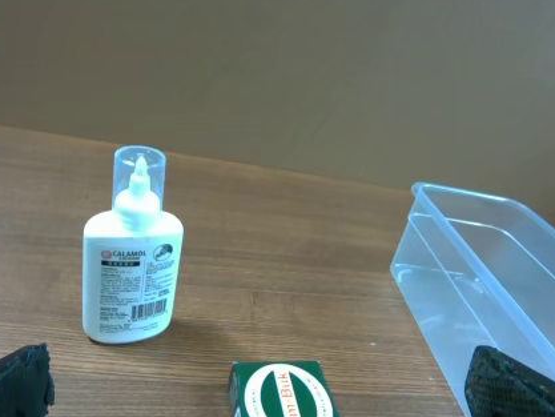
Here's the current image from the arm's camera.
- Would a person carrying the bottle over to the green Zam-Buk box at pixel (282, 405) have to move it toward the right or the left side of the photo? Return JSON.
- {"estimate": "right"}
- To head to the bottle, should the green Zam-Buk box at pixel (282, 405) move down or up in the image? Return JSON.
- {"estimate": "up"}
